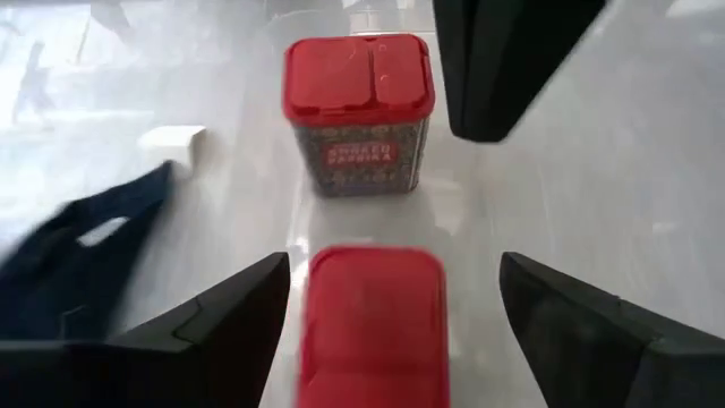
- Robot, how far forward along the gripper's axis is the lid located at 358,79 from your fingertips? (Unit: inches) Round it.
= 3
- Is the navy cloth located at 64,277 less than 15 inches from where the fingers end?
= Yes.
- In the wrist cam view, is the lid located at 358,79 up or down from where the gripper points, and by how much? (Unit: inches) Round it. Positive means down.
= -2
- Operator check: the lid located at 358,79 left or right of TCP?
= left
